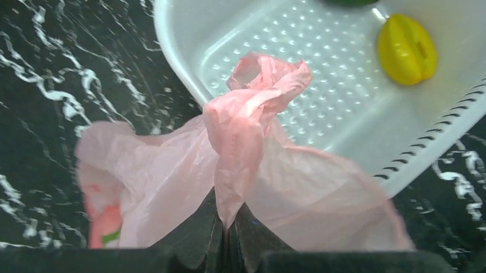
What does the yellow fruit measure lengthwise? 3.8 inches.
